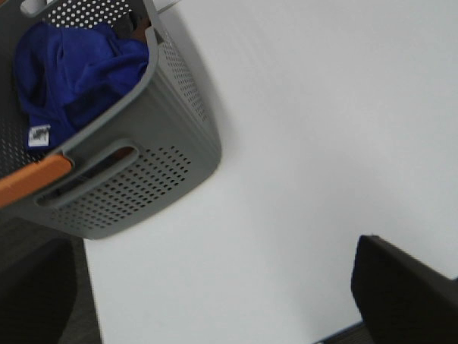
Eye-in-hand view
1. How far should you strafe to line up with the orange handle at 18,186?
Left: 175 millimeters.
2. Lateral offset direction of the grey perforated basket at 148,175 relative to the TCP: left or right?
Left.
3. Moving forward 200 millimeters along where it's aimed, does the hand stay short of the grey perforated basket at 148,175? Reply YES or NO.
YES.
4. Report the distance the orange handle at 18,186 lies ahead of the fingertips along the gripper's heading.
217 millimeters.
